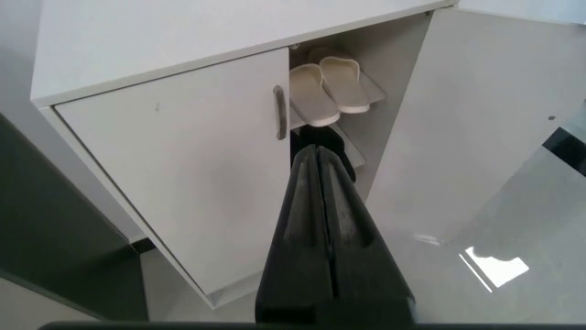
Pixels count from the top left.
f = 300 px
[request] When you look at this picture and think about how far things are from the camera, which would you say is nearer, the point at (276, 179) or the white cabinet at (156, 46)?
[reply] white cabinet at (156, 46)
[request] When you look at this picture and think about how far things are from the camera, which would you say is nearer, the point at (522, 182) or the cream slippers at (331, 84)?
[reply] cream slippers at (331, 84)
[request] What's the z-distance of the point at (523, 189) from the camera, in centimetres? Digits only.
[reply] 104.4
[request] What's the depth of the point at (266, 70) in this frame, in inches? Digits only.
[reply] 12.7
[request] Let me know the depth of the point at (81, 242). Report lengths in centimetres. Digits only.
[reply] 57.5
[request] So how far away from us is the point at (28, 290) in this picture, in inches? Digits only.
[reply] 16.6
